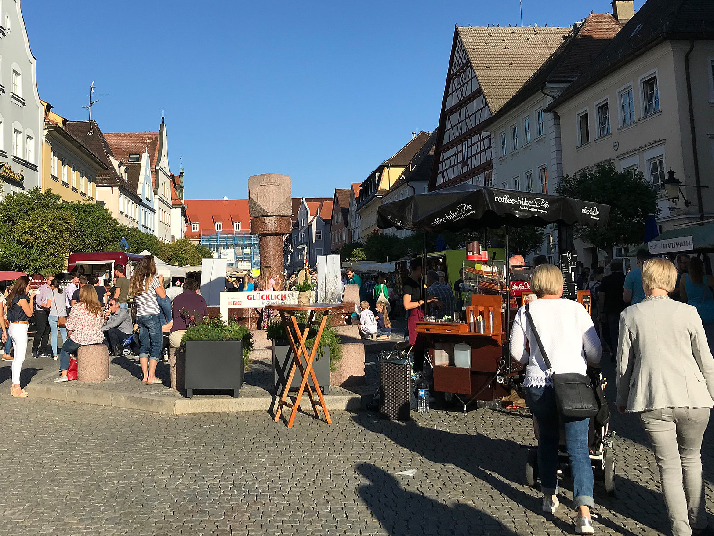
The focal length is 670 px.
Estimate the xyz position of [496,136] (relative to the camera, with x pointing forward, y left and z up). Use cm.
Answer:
(3671, -768, 725)

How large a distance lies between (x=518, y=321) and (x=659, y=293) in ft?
3.10

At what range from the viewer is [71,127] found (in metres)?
56.1

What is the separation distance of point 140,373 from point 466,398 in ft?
20.8

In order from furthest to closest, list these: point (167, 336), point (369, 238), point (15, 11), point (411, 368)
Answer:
point (369, 238), point (15, 11), point (167, 336), point (411, 368)

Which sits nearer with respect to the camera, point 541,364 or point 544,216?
point 541,364

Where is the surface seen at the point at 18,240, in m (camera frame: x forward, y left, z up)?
(23.13, 11.76, 0.96)

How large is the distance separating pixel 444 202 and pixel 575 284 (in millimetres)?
1998

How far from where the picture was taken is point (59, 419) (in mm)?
8289

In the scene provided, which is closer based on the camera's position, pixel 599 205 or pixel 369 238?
pixel 599 205

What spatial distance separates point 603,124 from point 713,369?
24.9 meters

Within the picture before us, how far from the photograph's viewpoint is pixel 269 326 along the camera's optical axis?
8.99 meters

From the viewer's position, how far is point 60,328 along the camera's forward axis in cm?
1600

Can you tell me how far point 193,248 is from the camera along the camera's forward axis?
2553 inches

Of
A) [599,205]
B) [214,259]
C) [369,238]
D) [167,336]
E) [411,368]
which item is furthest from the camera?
[369,238]

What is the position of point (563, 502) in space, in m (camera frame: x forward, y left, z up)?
(4.86, -1.51, -1.71)

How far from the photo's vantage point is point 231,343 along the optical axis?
28.4 ft

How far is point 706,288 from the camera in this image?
9.60m

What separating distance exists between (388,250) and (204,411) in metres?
37.5

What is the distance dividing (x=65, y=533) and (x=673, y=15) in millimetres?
24259

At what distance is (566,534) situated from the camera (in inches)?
167

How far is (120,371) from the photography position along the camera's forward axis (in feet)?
39.4
